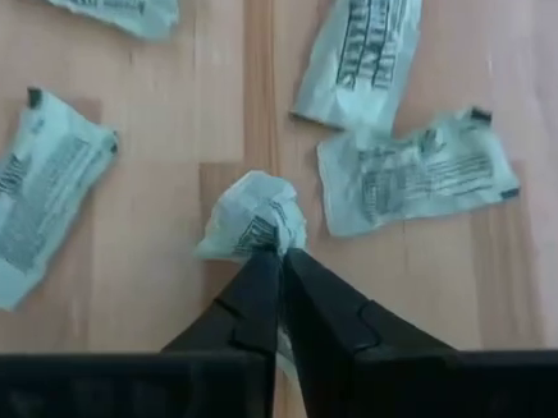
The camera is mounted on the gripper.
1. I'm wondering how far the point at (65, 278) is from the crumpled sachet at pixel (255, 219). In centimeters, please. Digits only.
5.7
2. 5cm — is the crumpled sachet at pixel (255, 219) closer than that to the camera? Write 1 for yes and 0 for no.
0
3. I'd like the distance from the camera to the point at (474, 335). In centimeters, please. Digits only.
12.4
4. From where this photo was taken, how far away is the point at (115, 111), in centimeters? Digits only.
12.3
